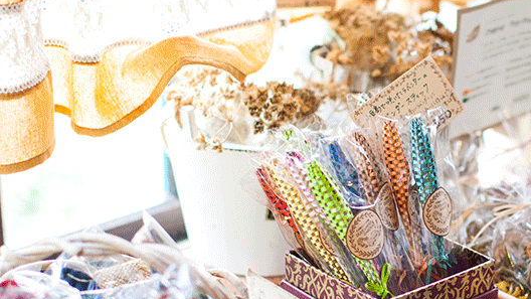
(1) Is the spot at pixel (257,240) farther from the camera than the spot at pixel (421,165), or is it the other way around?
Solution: Comparing the spot at pixel (421,165) and the spot at pixel (257,240), the more distant object is the spot at pixel (257,240).
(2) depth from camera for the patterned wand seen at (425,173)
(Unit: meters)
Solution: Looking through the camera, the patterned wand seen at (425,173) is about 1.12 m away.
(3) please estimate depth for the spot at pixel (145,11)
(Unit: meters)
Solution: From where the picture was taken, the spot at pixel (145,11) is about 1.21 m away.
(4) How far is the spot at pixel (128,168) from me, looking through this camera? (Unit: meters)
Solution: The image puts the spot at pixel (128,168) at a depth of 1.51 m.
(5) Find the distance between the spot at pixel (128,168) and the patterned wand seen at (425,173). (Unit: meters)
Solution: The Euclidean distance from the spot at pixel (128,168) to the patterned wand seen at (425,173) measures 0.52 m.
